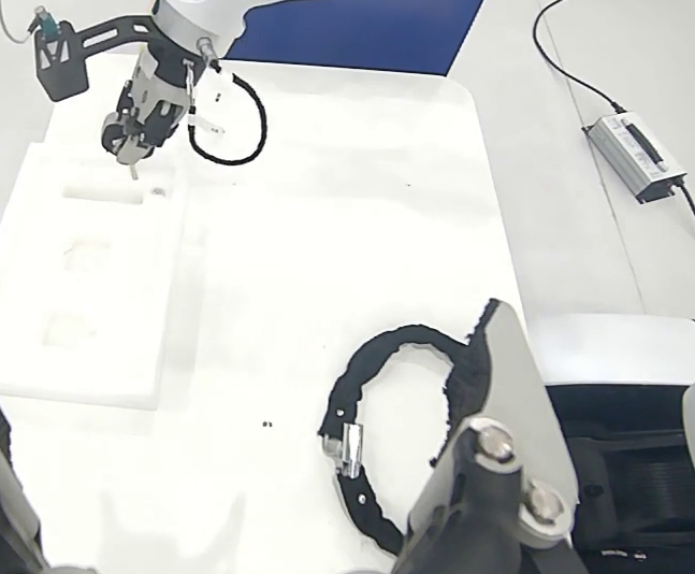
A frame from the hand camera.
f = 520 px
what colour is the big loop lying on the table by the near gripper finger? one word Black
Is the lock at pixel (x=379, y=400) more distant from the camera than 40 in? nope
Tell me whether point (x=645, y=373) is closer to the camera than point (x=217, y=329). nope
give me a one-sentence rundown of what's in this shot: A white table with a black fabric-covered loop with a silver lock-like fitting near the close gripper, a white block with recesses on the left, and another robot arm at the top left.
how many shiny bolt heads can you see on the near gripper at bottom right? There are two shiny bolt heads.
